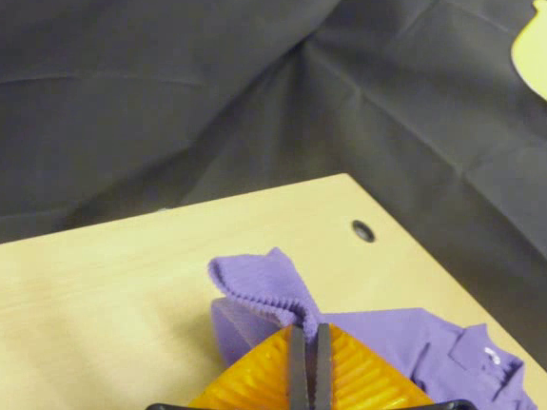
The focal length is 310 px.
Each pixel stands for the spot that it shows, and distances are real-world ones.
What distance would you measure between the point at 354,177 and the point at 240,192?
1.682ft

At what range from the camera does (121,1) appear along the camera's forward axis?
459 mm

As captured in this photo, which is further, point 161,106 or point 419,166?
point 161,106

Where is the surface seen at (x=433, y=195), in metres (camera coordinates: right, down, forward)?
(0.376, -0.024, 0.647)

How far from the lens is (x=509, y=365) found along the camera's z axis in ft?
1.282

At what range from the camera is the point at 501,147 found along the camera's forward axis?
0.522 meters

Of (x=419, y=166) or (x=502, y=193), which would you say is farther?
(x=419, y=166)

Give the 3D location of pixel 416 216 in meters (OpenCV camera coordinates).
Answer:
(0.346, 0.033, 0.681)

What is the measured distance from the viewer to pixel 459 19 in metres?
0.539

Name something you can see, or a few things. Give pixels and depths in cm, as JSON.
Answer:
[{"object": "wooden table", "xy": [82, 307], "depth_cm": 23.0}]

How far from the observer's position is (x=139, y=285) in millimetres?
282

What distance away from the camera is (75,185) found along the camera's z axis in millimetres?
777

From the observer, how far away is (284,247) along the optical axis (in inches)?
16.78

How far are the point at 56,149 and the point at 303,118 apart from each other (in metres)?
0.742

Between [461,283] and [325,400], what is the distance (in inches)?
27.80

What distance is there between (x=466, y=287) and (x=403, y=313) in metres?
0.326

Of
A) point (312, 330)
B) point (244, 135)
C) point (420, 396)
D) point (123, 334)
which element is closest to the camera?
point (420, 396)

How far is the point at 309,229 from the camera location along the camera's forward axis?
1.598ft
